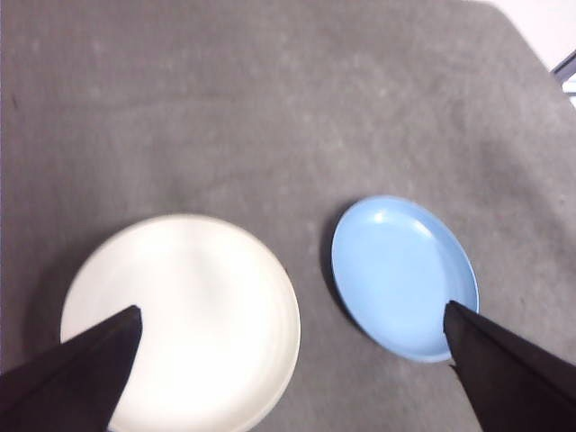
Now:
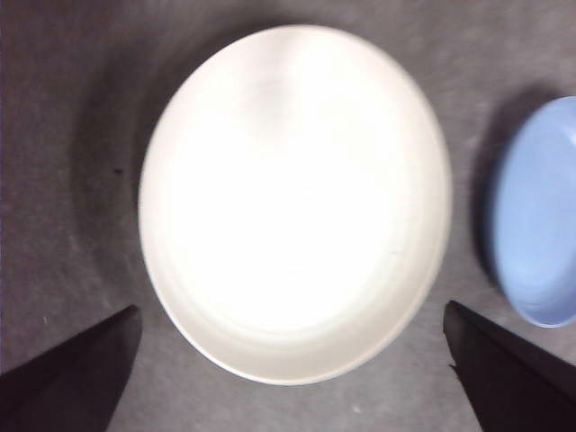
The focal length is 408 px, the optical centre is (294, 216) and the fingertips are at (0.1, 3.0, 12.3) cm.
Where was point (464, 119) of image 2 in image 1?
[300, 237]
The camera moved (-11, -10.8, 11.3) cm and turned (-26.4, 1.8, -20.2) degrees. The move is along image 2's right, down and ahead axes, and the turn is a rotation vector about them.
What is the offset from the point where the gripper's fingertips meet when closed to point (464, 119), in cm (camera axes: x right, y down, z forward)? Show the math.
Same point in image 1: (300, 237)
Lens distortion: small
Corrected for the turn = (300, 237) rotated by (26.4, -1.8, 20.2) degrees = (314, 42)
Parallax in x = 314 - 464 = -150 px
Pixels from centre = 314 - 294 = 20 px
Depth = (focal length * move right - pixels from centre * move ahead) / parallax = (408 * (-11) - 20 * 11.3) / (-150) = (-4488 - 226) / (-150) = -4714 / (-150) = 31.4 cm
Right of the camera = (x - centre x) * depth / focal length = (464 - 294) * 31.4 / 408 = 13.1 cm
Down from the camera = (y - centre y) * depth / focal length = (119 - 216) * 31.4 / 408 = -7.5 cm
Offset = (right, down, depth) - fingertips = (13.1, -7.5, 31.4) - (0.1, 3.0, 12.3) = (13.0, -10.5, 19.1) cm
Between the fingers? no
